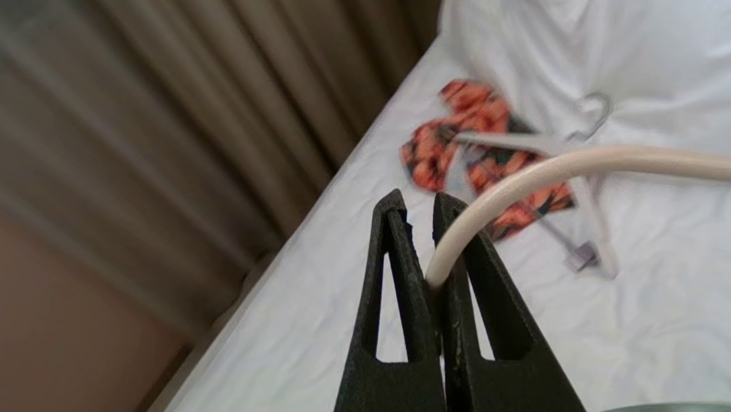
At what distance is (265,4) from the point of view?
161.4 cm

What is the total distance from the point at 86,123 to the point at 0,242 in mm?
397

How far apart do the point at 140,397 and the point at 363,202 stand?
122.9 cm

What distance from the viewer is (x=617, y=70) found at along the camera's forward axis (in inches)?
30.72

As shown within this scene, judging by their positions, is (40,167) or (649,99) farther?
(40,167)

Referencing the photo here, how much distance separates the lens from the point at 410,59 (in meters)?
2.061

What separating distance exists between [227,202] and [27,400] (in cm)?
85.4

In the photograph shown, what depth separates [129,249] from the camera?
5.391 feet

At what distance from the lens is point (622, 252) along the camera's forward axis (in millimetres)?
773

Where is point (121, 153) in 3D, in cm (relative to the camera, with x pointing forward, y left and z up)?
(156.8, 75.6, 16.2)

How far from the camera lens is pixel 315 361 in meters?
0.891

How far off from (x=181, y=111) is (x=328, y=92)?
0.511 metres

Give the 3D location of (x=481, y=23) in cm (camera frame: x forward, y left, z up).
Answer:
(105.8, -24.9, 38.9)

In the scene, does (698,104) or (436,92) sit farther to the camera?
(436,92)

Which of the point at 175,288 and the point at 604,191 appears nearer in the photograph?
the point at 604,191

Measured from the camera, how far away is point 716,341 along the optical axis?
2.078 ft

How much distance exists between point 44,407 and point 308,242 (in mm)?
1064

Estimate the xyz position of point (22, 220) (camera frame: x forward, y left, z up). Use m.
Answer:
(1.368, 0.929, -0.041)

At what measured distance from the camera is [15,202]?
134.6 cm

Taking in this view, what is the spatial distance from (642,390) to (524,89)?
0.575 meters

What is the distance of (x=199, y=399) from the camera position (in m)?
0.970

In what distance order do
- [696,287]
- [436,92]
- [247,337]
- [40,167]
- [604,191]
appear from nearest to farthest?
[696,287]
[604,191]
[247,337]
[436,92]
[40,167]

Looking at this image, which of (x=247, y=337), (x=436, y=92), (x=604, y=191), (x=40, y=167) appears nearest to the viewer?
(x=604, y=191)
